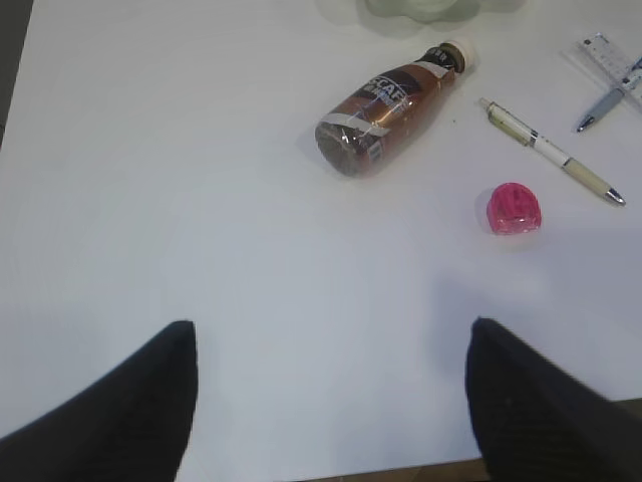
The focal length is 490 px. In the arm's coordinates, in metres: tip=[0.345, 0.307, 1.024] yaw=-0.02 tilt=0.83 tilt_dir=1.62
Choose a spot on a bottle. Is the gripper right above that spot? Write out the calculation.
Bottle: at (357, 136)
Spot straight below the gripper: (352, 430)
Gap right in the picture ≈ 0.010 m
Gap up in the picture ≈ 0.212 m
Picture right, in the arm's axes = (cos(yaw), sin(yaw)) = (cos(-0.02), sin(-0.02)) = (1.000, -0.020)
Picture up, in the arm's axes = (-sin(yaw), cos(yaw)) = (0.020, 1.000)
Move = gap right · picture right + gap up · picture up = 0.010 · (1.000, -0.020) + 0.212 · (0.020, 1.000) = (0.014, 0.212) m
Target = tip + move = (0.345, 0.307) + (0.014, 0.212) = (0.359, 0.519) m
Distance to move = √(0.014² + 0.212²) = 0.212 m
Lined up (within 0.02 m)? 0.212 ≥ 0.02, so no
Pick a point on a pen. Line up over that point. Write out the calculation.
Pen: at (500, 117)
Spot straight below the gripper: (352, 430)
Gap right in the picture ≈ 0.137 m
Gap up in the picture ≈ 0.258 m
Picture right, in the arm's axes = (cos(yaw), sin(yaw)) = (cos(-0.02), sin(-0.02)) = (1.000, -0.020)
Picture up, in the arm's axes = (-sin(yaw), cos(yaw)) = (0.020, 1.000)
Move = gap right · picture right + gap up · picture up = 0.137 · (1.000, -0.020) + 0.258 · (0.020, 1.000) = (0.142, 0.255) m
Target = tip + move = (0.345, 0.307) + (0.142, 0.255) = (0.487, 0.562) m
Distance to move = √(0.142² + 0.255²) = 0.292 m
Already lined up (within 0.02 m)? 0.292 ≥ 0.02, so no
